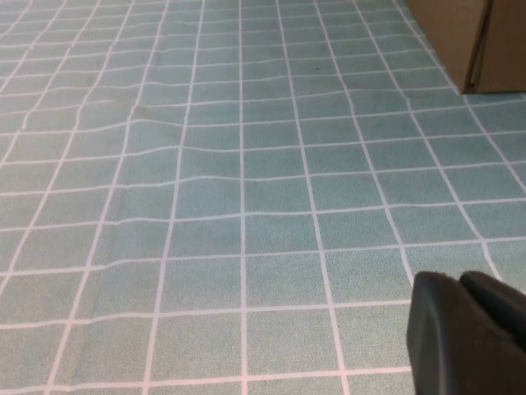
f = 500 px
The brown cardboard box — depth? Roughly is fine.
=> Along the camera's viewing axis, the brown cardboard box is 41 centimeters out.
